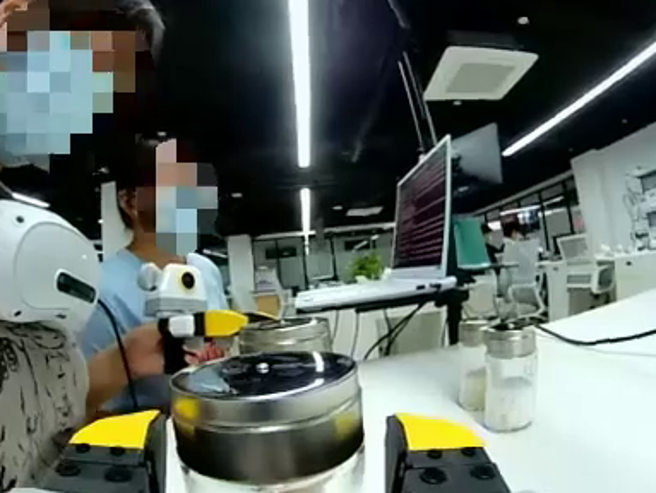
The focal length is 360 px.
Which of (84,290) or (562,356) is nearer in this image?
(84,290)

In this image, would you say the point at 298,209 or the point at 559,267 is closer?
the point at 559,267

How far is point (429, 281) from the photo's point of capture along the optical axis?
599 mm

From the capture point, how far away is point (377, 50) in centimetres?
59.4

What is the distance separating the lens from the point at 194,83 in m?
2.911

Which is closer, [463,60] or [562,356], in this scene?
[562,356]

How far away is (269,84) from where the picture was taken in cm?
315.0

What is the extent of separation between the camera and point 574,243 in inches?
123.35

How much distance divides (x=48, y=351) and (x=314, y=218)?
5.285 metres

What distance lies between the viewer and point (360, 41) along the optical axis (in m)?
0.661

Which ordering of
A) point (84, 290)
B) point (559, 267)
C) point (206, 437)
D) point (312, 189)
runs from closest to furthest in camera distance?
point (206, 437), point (84, 290), point (559, 267), point (312, 189)

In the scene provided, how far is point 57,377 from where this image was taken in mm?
224

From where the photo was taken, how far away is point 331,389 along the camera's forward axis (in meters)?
0.087

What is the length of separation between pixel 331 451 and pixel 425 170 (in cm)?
69.3

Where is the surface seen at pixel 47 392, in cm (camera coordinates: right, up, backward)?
(-22.0, -11.9, -20.4)

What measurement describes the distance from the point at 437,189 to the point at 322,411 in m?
0.599

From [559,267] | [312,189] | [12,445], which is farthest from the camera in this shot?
[312,189]

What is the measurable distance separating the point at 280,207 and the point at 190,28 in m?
3.542

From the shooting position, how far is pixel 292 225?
18.117 ft

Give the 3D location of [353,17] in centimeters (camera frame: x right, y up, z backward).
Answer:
(6.9, 47.6, -64.3)

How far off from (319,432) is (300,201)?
18.095ft

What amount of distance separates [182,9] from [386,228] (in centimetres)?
405.5

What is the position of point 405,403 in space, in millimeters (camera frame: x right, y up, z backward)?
(92, -175, -375)
